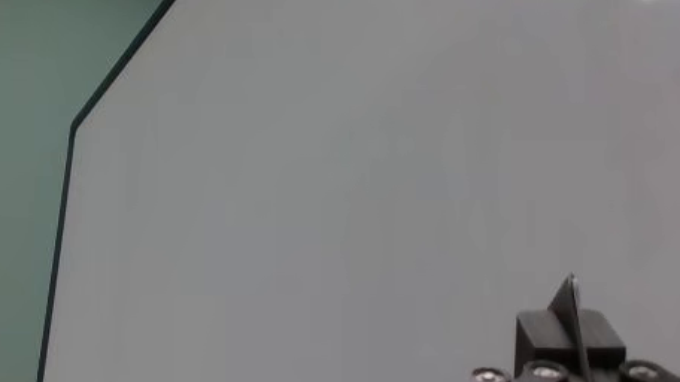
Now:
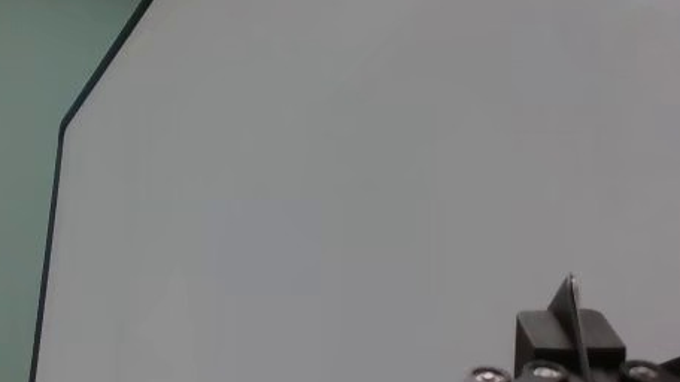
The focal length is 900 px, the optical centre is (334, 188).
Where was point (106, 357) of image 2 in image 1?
[117, 359]
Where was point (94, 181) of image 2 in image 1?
[105, 183]
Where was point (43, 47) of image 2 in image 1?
[49, 41]
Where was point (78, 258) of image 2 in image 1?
[88, 260]
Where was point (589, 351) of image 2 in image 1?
on the gripper
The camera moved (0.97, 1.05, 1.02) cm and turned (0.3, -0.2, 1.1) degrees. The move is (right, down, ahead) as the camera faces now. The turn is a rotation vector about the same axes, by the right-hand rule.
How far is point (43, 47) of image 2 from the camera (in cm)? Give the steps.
In image 1: (49, 41)
Lens distortion: small
With the camera's turn undone = (49, 41) rotated by (-0.3, 0.2, -1.1) degrees = (50, 51)
Parallax in x = 50 − 43 = 7 px, too small to triangulate
Estimated depth ≈ 194.1 cm
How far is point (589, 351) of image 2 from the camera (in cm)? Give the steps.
In image 1: it moves with the camera, so can't triangulate
Estimated depth ≈ 15.0 cm
